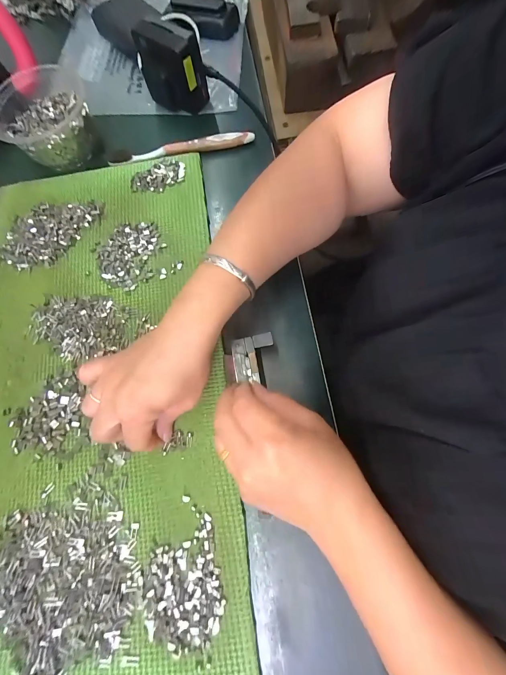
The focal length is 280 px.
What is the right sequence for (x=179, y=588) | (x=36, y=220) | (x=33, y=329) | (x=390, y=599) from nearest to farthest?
(x=390, y=599) < (x=179, y=588) < (x=33, y=329) < (x=36, y=220)

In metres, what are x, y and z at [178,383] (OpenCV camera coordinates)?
(-0.056, 0.035, 0.211)

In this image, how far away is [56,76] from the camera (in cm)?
34.9

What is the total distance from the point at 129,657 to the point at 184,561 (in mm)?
75

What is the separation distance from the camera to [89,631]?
0.220 meters

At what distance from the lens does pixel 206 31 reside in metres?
0.405

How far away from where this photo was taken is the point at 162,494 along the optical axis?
248mm

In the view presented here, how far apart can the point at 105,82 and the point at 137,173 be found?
0.199 meters

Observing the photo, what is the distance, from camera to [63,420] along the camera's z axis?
26.8 cm

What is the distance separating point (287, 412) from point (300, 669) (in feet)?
0.656

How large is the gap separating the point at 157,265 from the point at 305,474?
250 millimetres

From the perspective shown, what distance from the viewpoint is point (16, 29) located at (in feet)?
1.079

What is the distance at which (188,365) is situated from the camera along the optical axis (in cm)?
21.4

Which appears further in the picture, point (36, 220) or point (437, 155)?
point (36, 220)

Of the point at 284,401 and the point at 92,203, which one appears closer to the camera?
the point at 284,401

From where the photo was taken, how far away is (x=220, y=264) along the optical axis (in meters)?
0.222

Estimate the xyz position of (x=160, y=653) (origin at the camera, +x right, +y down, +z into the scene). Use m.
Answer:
(-0.071, 0.242, 0.216)

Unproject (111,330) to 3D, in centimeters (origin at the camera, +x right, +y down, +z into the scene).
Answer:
(-14.6, -0.7, 29.0)

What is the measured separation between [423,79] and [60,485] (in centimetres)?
42.5

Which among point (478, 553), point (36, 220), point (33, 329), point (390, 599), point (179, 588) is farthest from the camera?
point (36, 220)

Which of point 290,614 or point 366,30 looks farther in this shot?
point 366,30

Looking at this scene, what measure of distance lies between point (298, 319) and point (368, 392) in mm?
119

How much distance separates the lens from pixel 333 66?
0.332 m
